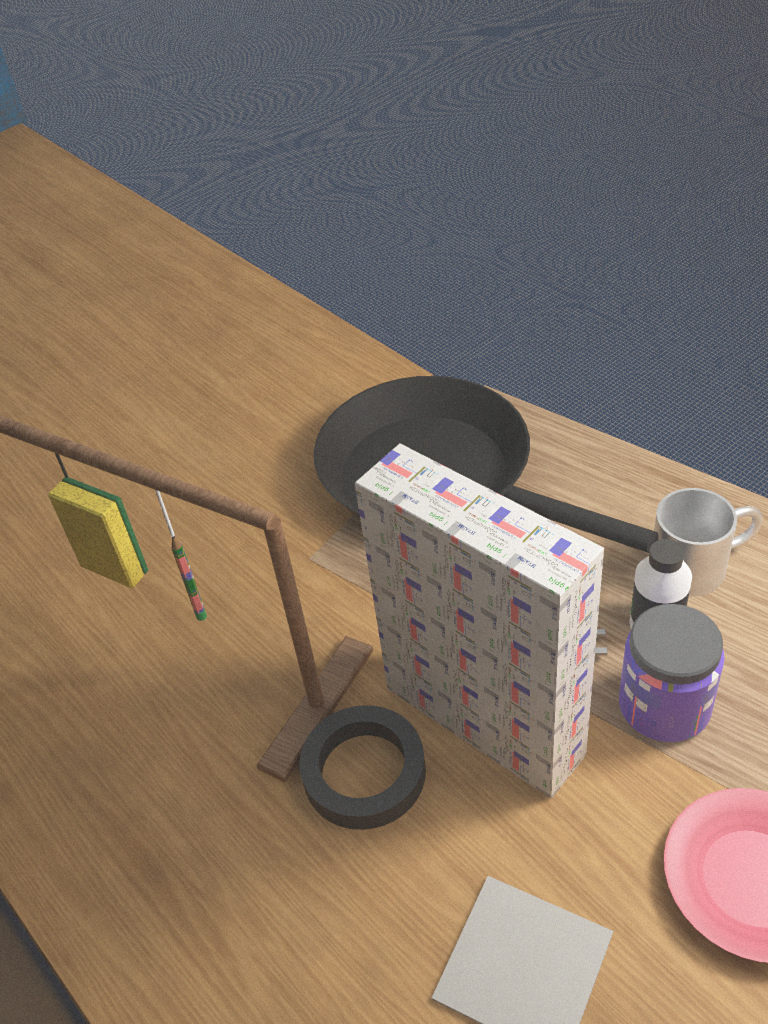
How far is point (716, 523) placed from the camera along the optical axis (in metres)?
1.053

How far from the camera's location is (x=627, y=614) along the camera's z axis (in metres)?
1.037

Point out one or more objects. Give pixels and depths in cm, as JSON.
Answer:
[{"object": "mug", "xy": [704, 525], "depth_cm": 106.7}, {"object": "jar", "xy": [671, 672], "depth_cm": 86.5}]

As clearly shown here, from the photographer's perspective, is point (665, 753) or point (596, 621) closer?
point (596, 621)

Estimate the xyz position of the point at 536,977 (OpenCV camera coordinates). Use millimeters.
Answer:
(116, 355, 805)

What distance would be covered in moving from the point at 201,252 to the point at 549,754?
1002 mm

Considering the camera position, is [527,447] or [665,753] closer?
[665,753]

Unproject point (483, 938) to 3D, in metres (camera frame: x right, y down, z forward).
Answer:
(0.078, 0.335, 0.829)

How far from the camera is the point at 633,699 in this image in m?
0.917

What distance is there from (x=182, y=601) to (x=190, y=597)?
148mm

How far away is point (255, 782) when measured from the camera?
94.8 centimetres

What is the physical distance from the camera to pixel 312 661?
3.065 ft

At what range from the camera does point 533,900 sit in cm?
84.7

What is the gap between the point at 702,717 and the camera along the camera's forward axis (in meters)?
0.914

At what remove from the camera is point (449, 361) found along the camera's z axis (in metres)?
2.368

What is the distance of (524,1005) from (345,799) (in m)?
0.216

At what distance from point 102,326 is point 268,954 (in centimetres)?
91.8

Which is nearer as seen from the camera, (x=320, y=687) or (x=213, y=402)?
(x=320, y=687)
